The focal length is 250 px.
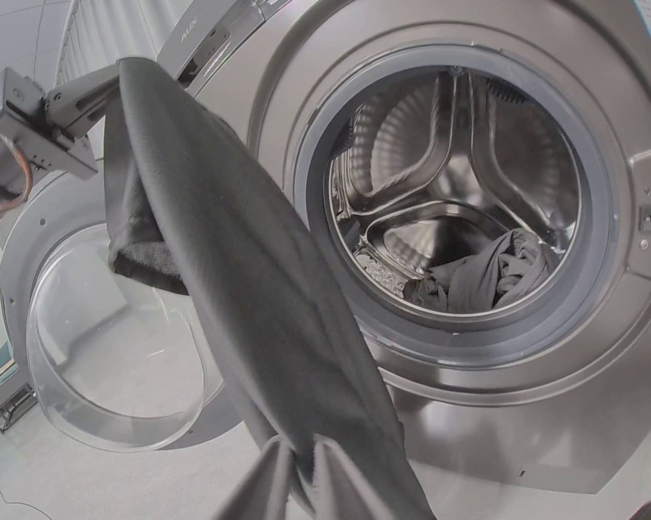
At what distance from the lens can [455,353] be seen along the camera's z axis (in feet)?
0.902

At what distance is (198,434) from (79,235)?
34.3cm

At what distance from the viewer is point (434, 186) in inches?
18.91

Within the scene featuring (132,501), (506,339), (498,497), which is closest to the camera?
(506,339)

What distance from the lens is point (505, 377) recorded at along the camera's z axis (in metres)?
0.242

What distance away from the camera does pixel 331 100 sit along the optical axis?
0.746ft

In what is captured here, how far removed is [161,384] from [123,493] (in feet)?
2.079

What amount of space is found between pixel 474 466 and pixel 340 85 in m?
0.574

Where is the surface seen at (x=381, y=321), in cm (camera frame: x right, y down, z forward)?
(7.7, 8.1, 33.3)

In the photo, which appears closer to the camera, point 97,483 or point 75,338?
point 75,338

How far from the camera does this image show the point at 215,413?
12.64 inches

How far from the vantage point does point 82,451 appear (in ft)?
1.792

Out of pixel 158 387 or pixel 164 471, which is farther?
pixel 164 471

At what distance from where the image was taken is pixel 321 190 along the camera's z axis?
12.83 inches

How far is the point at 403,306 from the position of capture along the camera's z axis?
371 mm

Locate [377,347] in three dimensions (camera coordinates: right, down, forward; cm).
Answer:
(7.4, 11.9, 33.6)

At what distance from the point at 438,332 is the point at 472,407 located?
0.368 ft

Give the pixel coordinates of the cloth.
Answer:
(247, 289)
